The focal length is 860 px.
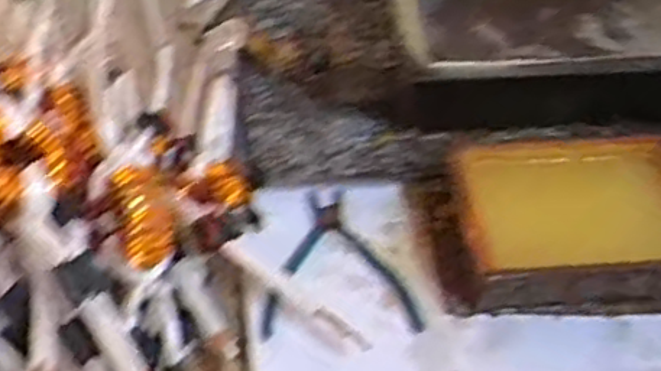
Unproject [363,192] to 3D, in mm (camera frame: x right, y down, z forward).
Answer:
(30, 6, 772)

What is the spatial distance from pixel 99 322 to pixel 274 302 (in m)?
0.16

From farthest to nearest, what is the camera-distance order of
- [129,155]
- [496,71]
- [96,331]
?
[496,71] > [129,155] > [96,331]

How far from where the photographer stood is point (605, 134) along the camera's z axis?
79.3 cm

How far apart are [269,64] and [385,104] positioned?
117 mm

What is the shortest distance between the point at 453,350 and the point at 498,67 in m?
0.25

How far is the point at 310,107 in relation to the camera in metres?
0.84

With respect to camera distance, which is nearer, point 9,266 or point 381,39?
point 9,266

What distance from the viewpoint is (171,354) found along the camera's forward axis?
0.64 meters

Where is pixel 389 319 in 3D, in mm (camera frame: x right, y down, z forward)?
(48, 108, 700)

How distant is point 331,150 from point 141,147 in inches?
7.62

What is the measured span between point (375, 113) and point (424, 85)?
0.202ft

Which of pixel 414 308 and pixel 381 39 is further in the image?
pixel 381 39

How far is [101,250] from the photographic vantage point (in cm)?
64.4

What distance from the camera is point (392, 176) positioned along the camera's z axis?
0.78 meters

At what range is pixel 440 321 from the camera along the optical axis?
2.315 ft

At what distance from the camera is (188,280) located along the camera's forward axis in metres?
0.67

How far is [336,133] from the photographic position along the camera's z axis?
0.82 meters

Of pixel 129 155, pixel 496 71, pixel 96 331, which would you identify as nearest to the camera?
pixel 96 331

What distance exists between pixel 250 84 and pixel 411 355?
1.078 ft

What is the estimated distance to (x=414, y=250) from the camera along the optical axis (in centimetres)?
74.1

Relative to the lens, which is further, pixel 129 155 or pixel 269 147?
pixel 269 147

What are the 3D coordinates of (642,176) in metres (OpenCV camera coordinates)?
(0.264, -0.007, 0.730)
